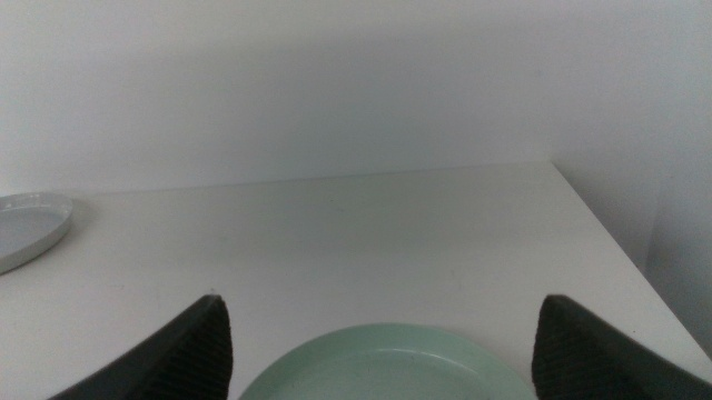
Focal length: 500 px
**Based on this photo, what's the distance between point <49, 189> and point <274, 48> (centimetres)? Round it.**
Approx. 36 cm

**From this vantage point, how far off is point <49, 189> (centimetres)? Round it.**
Approx. 68 cm

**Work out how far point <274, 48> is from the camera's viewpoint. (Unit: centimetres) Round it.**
Approx. 59 cm

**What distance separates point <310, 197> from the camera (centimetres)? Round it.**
Approx. 62 cm

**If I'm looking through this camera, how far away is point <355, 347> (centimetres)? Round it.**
Approx. 36 cm

